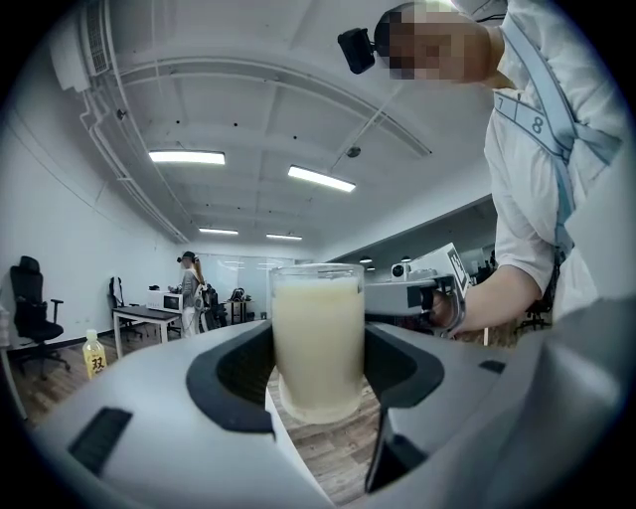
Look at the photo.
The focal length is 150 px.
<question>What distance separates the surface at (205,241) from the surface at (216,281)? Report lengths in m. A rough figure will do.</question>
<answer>I get 1.6 m.</answer>
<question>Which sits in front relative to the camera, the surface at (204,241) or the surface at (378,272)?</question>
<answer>It's the surface at (204,241).</answer>
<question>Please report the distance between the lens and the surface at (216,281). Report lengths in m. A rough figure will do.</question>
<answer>Roughly 4.7 m.</answer>
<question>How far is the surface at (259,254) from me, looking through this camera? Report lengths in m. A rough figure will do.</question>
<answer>5.5 m, roughly.</answer>
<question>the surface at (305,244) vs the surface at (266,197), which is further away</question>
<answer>The surface at (305,244), by depth.</answer>
